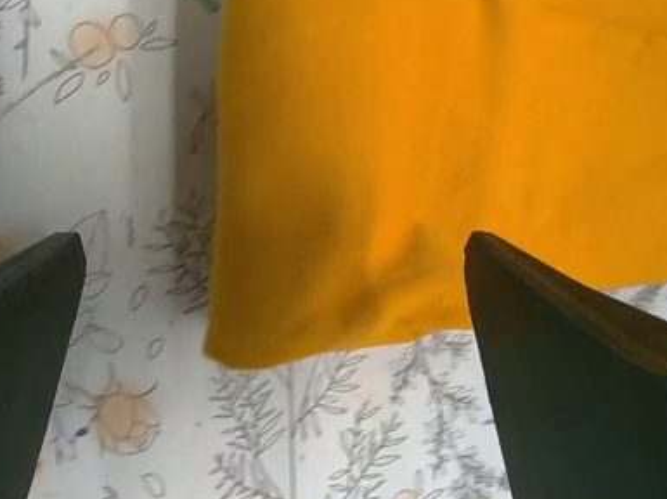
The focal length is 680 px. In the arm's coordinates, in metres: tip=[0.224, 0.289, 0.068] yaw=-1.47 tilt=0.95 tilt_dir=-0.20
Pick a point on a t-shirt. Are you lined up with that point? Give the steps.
T-shirt: pixel (503, 33)
Spot straight below the gripper: (233, 239)
Error right in the picture ≈ 0.096 m
Error up in the picture ≈ 0.063 m
Picture right, in the arm's axes = (cos(yaw), sin(yaw)) = (cos(-1.47), sin(-1.47)) = (0.101, -0.995)
Picture up, in the arm's axes = (-sin(yaw), cos(yaw)) = (0.995, 0.101)
Move = error right * picture right + error up * picture up = 0.096 * (0.101, -0.995) + 0.063 * (0.995, 0.101) = (0.072, -0.089) m
New position = tip + move = (0.224, 0.289) + (0.072, -0.089) = (0.296, 0.200) m
Distance to move = sqrt(0.072^2 + (-0.089)^2) = 0.114 m
Lined up (within 0.02 m)? 0.114 >= 0.02, so no
